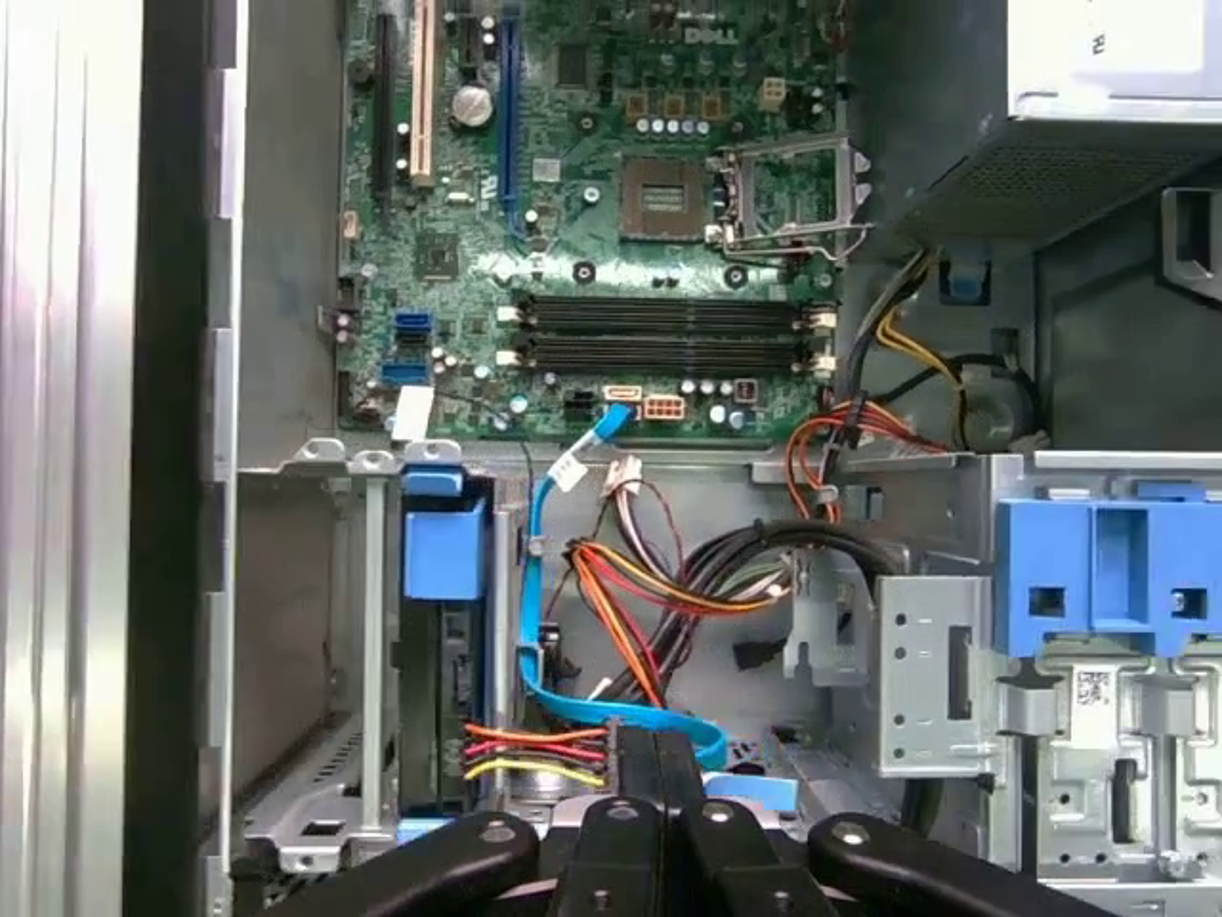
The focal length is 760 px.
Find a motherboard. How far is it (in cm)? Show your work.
Pixel: (604, 191)
Edges: (340, 221), (852, 221)
Size in pixels = 852 − 340 = 512 px
Physical size ≈ 24.8 cm
Distance from the camera = focal length × physical size / size in pixels = 760 × 24.8 / 512 = 36.8 cm
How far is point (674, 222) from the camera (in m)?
0.38
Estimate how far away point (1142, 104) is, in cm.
23.4
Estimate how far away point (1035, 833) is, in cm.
23.0
